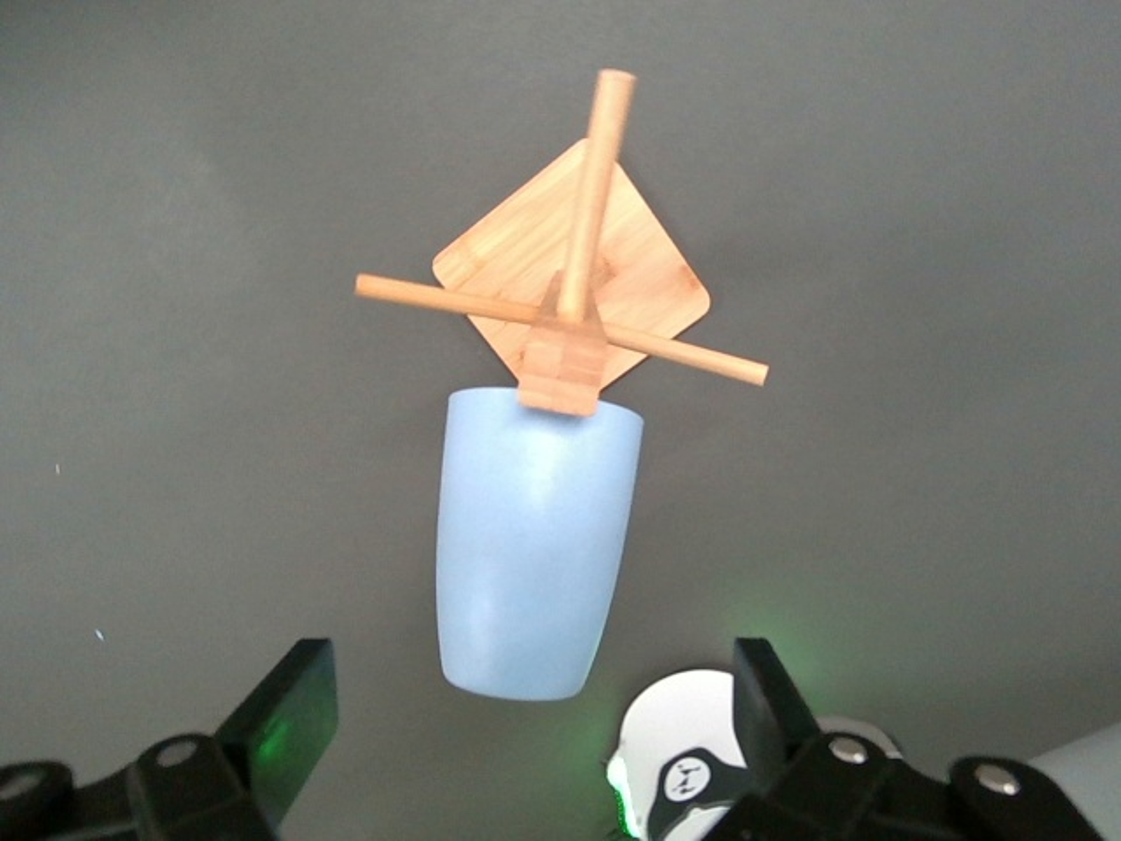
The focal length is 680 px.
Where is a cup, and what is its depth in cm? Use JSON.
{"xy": [538, 482], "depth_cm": 22.5}
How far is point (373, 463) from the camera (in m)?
0.577
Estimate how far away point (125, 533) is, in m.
0.591
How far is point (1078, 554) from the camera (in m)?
0.607
